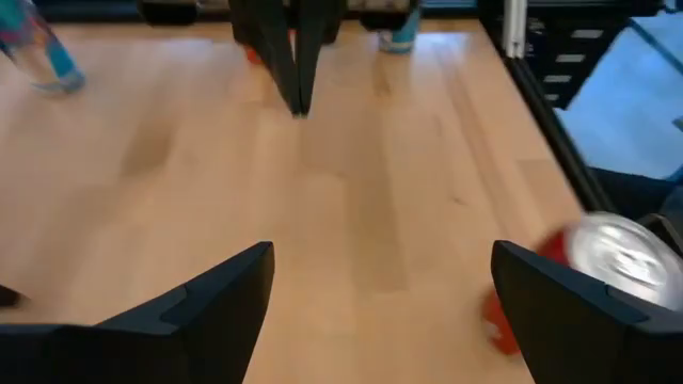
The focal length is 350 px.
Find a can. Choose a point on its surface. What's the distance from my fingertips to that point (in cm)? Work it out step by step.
Where the fingertips would meet: pixel (376, 256), depth ≈ 11.0 cm
Can: pixel (397, 41), depth ≈ 47.0 cm
Ahead = object depth − fingertip depth = 47.0 − 11.0 = 36.0 cm
Right of the fingertips ≈ 6.2 cm
Down from the fingertips ≈ -23.1 cm
Total distance = √(ahead² + right² + down²) = √(36.0² + 6.2² + (-23.1)²) = 43.2 cm
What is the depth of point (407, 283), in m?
0.29
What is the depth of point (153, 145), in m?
0.38
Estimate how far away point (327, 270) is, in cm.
29.9
